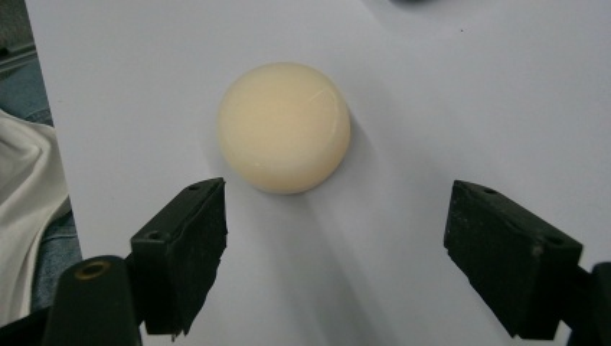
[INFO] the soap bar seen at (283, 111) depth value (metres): 0.145
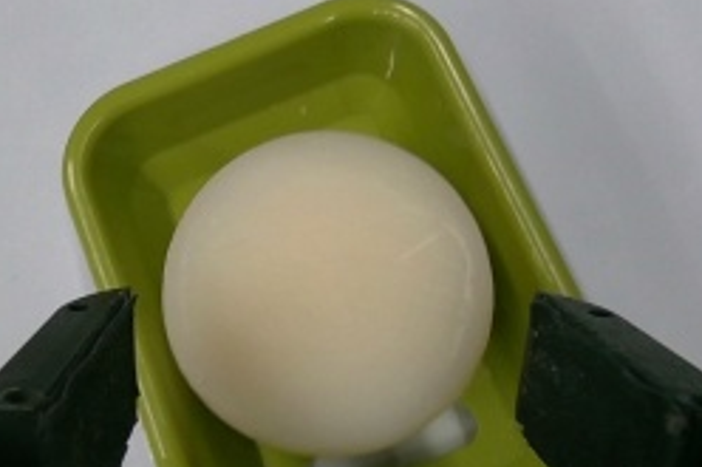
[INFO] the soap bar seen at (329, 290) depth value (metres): 0.112
